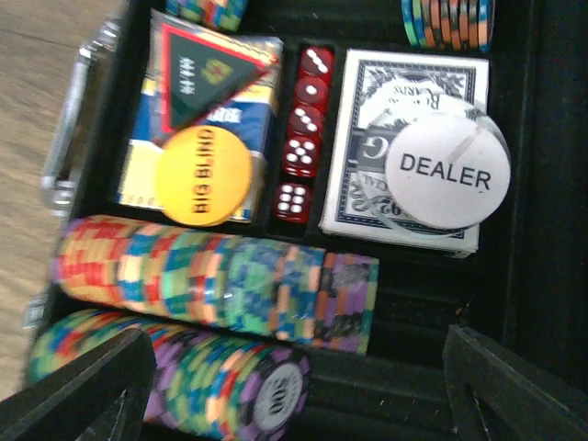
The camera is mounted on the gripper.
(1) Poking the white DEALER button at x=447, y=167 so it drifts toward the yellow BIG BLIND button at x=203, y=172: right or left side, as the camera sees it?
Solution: right
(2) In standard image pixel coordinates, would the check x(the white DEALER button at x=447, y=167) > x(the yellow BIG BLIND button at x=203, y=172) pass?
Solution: yes
